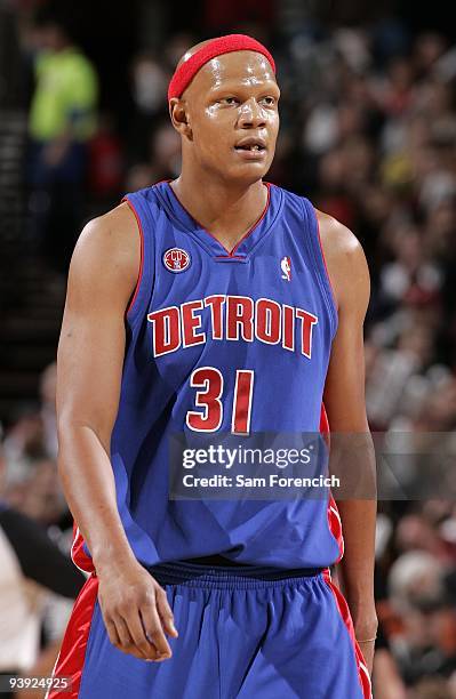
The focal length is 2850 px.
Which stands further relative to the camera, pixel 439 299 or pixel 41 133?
pixel 41 133

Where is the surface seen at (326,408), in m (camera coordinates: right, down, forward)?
(0.24, 0.14, 6.83)

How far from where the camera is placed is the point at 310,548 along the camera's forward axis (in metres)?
6.36

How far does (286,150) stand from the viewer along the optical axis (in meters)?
24.2

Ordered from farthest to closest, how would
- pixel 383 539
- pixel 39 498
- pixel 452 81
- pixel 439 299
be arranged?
pixel 452 81 > pixel 439 299 > pixel 39 498 > pixel 383 539

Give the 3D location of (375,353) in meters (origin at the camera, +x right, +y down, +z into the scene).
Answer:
(0.95, 0.03, 18.34)

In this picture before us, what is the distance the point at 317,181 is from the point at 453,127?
6.91ft

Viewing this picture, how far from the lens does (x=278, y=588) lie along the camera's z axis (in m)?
6.38

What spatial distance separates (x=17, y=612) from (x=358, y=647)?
16.8ft

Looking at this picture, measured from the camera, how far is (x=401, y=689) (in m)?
11.6

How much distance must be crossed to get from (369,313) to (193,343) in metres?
13.7

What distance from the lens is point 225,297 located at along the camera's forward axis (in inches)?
249

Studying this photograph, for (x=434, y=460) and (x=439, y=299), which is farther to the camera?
(x=439, y=299)

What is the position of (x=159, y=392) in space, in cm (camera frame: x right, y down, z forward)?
(-15, 9, 631)

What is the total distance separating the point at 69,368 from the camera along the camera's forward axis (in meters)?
6.09

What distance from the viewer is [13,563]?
37.0ft

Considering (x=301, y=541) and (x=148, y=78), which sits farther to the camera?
(x=148, y=78)

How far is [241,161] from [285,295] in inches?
12.9

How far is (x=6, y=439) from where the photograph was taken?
21.1 m

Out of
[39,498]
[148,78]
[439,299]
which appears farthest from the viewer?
[148,78]

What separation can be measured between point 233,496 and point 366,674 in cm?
61

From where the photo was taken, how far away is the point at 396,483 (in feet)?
23.2

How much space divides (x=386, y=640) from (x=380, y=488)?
4.30 metres
